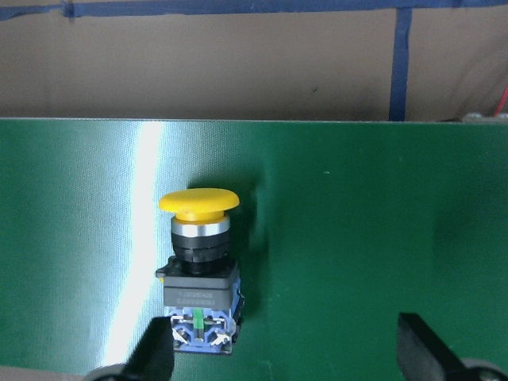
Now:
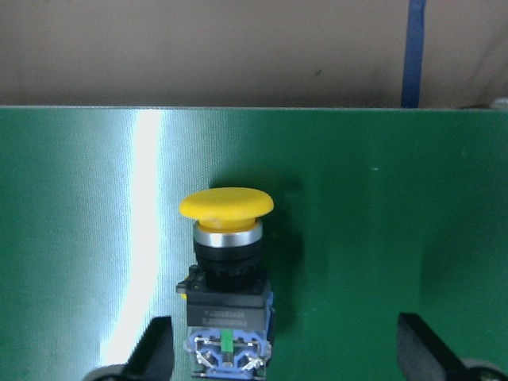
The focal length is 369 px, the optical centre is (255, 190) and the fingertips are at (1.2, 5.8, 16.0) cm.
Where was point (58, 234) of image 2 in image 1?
[58, 230]
